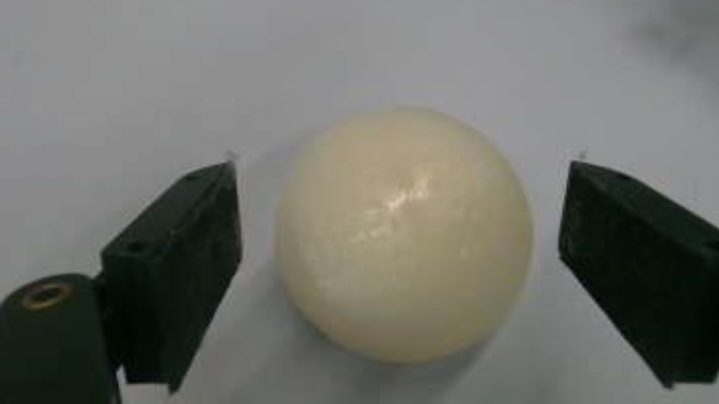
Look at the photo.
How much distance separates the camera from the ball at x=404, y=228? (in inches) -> It's 4.0 inches away.
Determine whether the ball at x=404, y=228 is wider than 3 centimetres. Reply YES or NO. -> YES.
